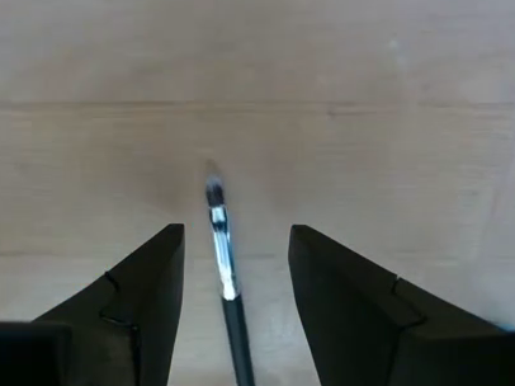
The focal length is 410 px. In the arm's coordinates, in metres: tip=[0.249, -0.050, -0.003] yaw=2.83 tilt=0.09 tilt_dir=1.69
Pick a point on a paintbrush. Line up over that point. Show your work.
Paintbrush: at (226, 273)
Going straight down, the gripper lands at: (232, 226)
Error right in the image ≈ -0.002 m
Error up in the image ≈ -0.015 m
Image right, in the arm's axes = (cos(yaw), sin(yaw)) = (cos(2.83), sin(2.83)) = (-0.952, 0.307)
Image up, in the arm's axes = (-sin(yaw), cos(yaw)) = (-0.307, -0.952)
Move = error right × image right + error up × image up = -0.002 × (-0.952, 0.307) + (-0.015) × (-0.307, -0.952) = (0.007, 0.014) m
New position = tip + move = (0.249, -0.050) + (0.007, 0.014) = (0.256, -0.036) m
Length of the move = √(0.007² + 0.014²) = 0.016 m
Lined up before moving (within 0.02 m)? 0.016 < 0.02, so yes
